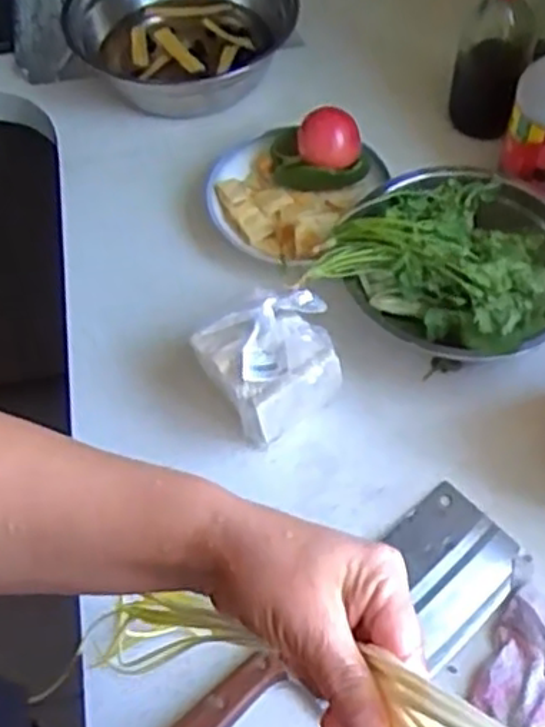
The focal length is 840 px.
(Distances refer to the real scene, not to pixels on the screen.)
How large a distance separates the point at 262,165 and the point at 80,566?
1.816 feet

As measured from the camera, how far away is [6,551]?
15.33 inches

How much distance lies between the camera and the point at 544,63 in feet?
2.427

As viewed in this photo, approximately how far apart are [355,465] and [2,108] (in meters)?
0.645

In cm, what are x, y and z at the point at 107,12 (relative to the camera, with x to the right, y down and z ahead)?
(-19.9, -42.5, 102.0)

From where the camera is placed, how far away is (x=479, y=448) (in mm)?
689

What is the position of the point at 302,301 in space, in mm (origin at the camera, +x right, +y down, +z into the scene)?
(23, -48, 651)

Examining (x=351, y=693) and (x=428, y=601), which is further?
(x=428, y=601)

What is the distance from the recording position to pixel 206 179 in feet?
2.747

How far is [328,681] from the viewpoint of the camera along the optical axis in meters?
0.349

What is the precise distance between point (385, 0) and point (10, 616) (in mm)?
939

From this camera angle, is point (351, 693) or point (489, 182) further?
point (489, 182)

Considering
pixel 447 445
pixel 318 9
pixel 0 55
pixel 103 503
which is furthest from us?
pixel 318 9

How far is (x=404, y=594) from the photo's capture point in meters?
0.365

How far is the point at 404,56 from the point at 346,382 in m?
0.664

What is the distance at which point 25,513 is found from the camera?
384 mm

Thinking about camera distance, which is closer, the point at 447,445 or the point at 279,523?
the point at 279,523

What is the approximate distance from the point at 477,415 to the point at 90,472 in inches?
16.03

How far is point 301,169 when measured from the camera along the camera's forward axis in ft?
2.697

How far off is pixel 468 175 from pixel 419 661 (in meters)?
0.536

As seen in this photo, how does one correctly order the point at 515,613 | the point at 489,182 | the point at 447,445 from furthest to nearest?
the point at 489,182
the point at 447,445
the point at 515,613

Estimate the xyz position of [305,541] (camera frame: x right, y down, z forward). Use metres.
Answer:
(0.014, 0.078, 0.368)

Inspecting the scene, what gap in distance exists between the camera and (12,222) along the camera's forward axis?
3.825ft
